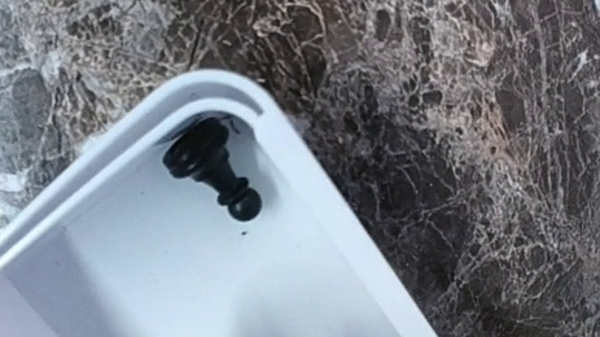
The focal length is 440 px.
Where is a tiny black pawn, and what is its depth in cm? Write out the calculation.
Pixel: (197, 156)
Edge pixels: (182, 135), (259, 212)
Size in the image = √((259 − 182)² + (212 − 135)²) = 109 px
True size ≈ 2.6 cm
Distance from the camera = focal length × true size / size in the image = 440 × 2.6 / 109 = 10.5 cm
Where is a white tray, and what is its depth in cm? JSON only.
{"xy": [122, 272], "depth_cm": 10.9}
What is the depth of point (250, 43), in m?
0.106
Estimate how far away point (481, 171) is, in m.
0.111
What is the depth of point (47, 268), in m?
0.109
